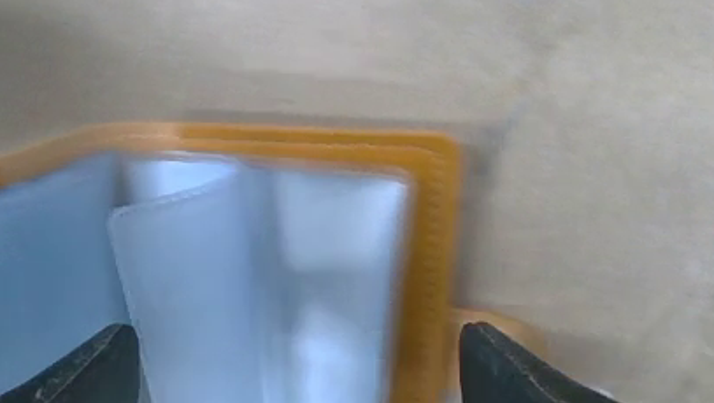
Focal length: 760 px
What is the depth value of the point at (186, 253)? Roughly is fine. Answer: The depth is 0.15 meters.
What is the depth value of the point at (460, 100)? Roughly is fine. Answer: The depth is 0.17 meters.
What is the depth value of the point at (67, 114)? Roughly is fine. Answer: The depth is 0.19 meters.
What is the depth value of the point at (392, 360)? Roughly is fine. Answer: The depth is 0.17 meters.
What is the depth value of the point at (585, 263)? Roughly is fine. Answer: The depth is 0.17 meters.
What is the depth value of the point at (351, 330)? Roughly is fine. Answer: The depth is 0.17 meters.
